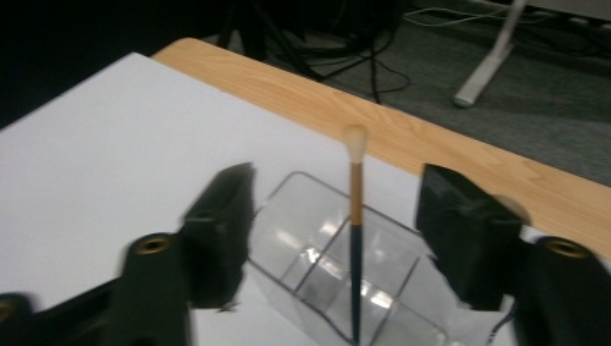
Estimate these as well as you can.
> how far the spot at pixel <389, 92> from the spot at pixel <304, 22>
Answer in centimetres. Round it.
50
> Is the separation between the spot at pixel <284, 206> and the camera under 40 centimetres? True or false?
True.
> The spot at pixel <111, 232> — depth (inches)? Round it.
11
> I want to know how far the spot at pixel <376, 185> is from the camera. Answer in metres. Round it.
0.30
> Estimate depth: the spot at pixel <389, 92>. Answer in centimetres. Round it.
133
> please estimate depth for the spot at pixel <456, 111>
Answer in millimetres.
1232
